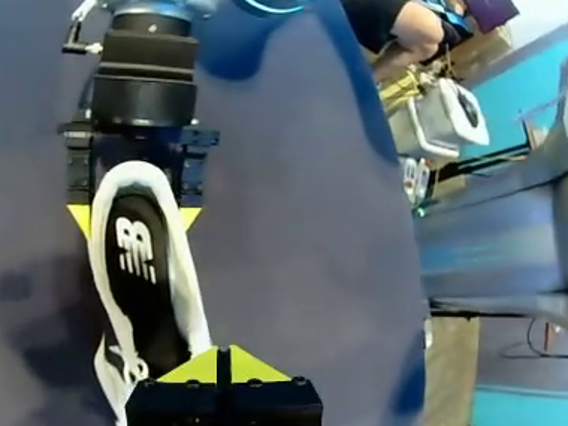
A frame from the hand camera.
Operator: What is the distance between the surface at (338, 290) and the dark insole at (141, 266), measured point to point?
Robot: 24.7 centimetres
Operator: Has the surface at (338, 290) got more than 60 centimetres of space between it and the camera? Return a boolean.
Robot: false
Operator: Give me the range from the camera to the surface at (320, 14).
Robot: 51.4 centimetres
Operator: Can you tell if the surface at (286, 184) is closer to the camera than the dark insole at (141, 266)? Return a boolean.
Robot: false
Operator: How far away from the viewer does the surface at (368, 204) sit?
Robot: 45.1 centimetres
